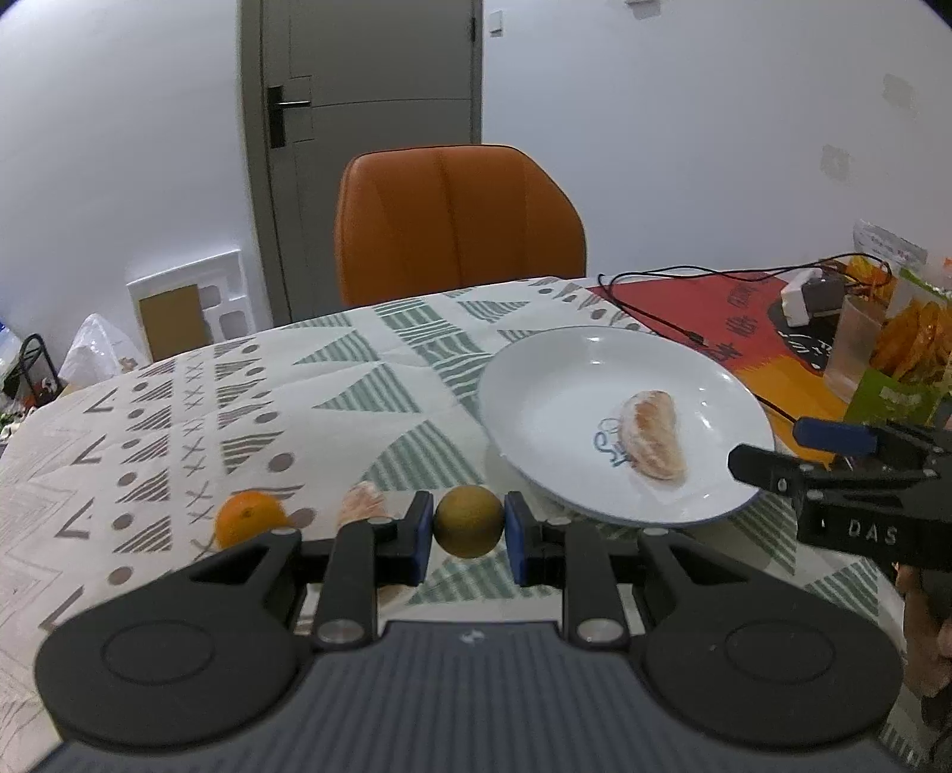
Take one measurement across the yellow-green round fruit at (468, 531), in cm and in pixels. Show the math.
Actual span ≈ 2.3 cm
Opposite edges: (468, 486), (468, 558)
Span in pixels = 558 - 486 = 72 px
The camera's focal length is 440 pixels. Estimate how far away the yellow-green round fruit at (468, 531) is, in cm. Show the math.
Depth = focal length × actual span / span in pixels = 440 × 2.3 / 72 = 14.1 cm
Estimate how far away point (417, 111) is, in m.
1.363
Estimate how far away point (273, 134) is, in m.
1.194
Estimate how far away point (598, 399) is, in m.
0.325
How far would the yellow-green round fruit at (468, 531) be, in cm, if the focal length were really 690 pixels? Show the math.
Depth = focal length × actual span / span in pixels = 690 × 2.3 / 72 = 22.0 cm
